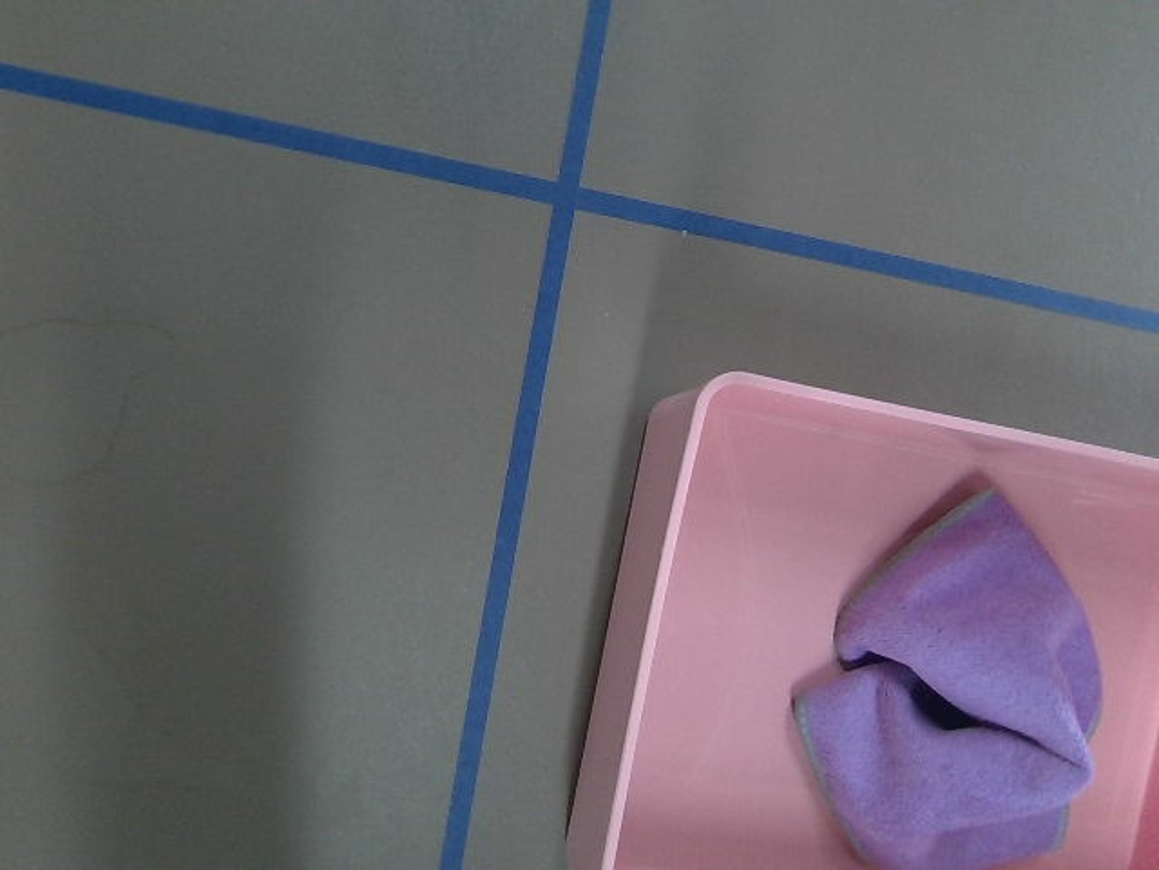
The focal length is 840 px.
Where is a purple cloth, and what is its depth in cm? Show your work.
Pixel: (967, 698)
Edges: (826, 795), (1087, 622)
Span in the image = sqrt((1087 - 826)**2 + (795 - 622)**2) = 313 px
Physical span ~ 15.5 cm
Distance = focal length * physical span / span in the image = 840 * 15.5 / 313 = 41.6 cm
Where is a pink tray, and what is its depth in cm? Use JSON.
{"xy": [707, 599], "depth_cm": 39.5}
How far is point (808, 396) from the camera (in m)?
0.307
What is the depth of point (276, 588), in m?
0.366
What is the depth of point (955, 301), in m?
0.411
